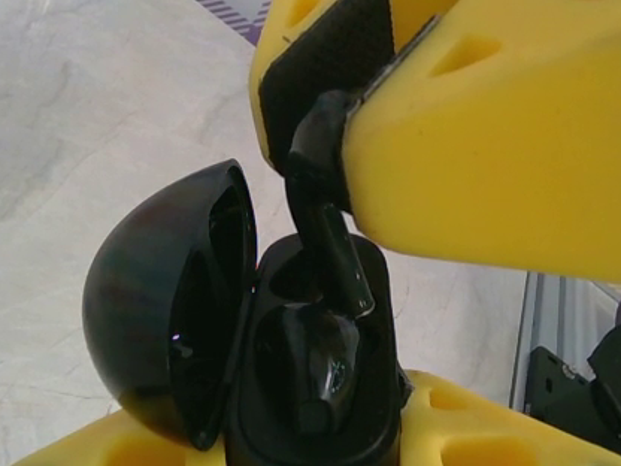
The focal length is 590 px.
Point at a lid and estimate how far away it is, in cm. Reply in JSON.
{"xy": [169, 278], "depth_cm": 6.4}
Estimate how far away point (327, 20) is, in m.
0.07
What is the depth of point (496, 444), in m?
0.07
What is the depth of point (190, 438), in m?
0.06
